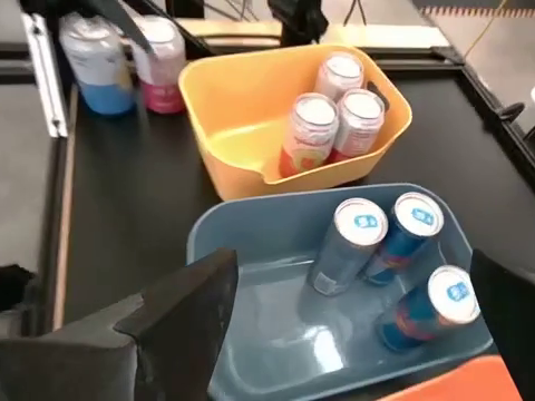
If this were one lens of a stereo pair, which would show the larger disparity between left and right images: the blue can at x=437, y=307 or the silver can at x=340, y=77?
Answer:
the blue can
Pulled directly away from the camera, would the blue can at x=437, y=307 lead the way ahead of the silver can at x=340, y=77?
Answer:
no
To put a marker next to the blue can at x=437, y=307 on the side nearest the silver can at x=340, y=77, should it go on the left or right of the blue can at x=437, y=307 in the photo?
Answer:
left
If a level laser beam moves upward across the image from its bottom, which of the silver can at x=340, y=77 or the blue can at x=437, y=307 does it cross first?
Answer:
the blue can
Answer false or true: in the wrist camera view, the gripper is to the right of the blue can at x=437, y=307.
Answer:
false
